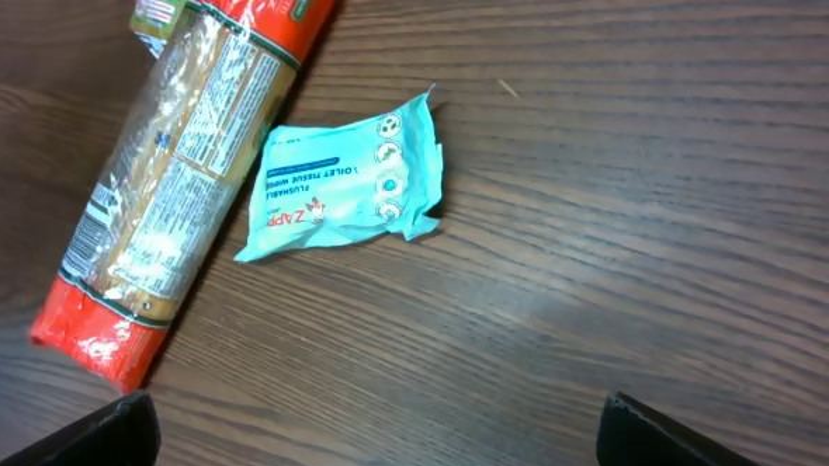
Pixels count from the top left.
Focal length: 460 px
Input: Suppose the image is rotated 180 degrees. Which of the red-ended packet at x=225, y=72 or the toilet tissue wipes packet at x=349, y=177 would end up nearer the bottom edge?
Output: the red-ended packet
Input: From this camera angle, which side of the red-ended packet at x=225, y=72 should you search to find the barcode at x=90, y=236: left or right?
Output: left
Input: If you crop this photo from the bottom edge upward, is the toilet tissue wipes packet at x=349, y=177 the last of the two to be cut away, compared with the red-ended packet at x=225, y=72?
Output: no
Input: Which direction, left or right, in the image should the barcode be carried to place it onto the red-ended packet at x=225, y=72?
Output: right
